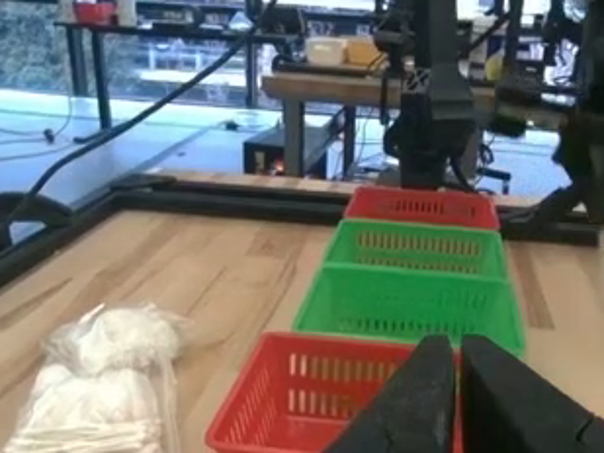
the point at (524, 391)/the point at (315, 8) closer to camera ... the point at (524, 391)
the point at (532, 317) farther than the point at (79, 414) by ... 17 cm
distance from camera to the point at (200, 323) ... 54 cm
